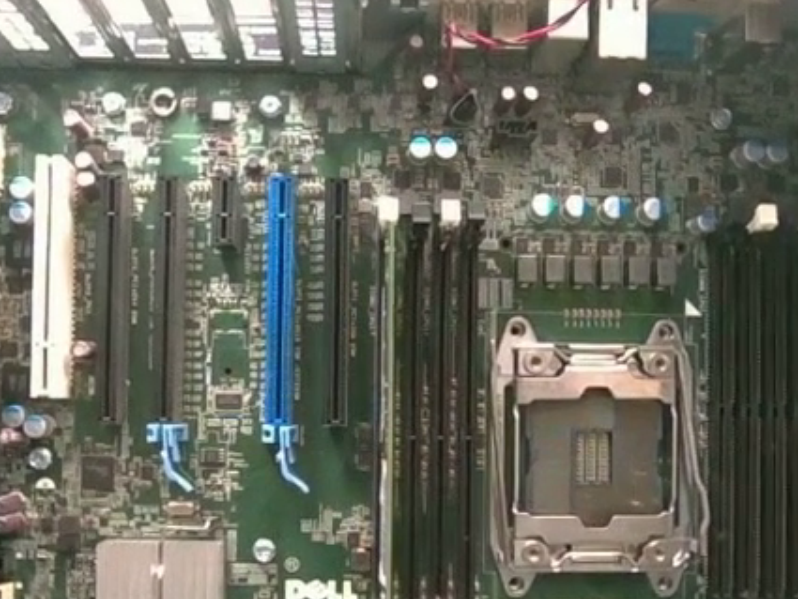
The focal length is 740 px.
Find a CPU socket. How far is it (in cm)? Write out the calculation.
Position in the image: (592, 455)
Edges: (594, 344), (594, 571)
Span in pixels = 571 − 344 = 227 px
True span ≈ 8.4 cm
Depth = focal length × true span ÷ span in pixels = 740 × 8.4 ÷ 227 = 27.4 cm
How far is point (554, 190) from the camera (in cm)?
27.9
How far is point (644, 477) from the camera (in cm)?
27.5
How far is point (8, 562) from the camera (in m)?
0.267
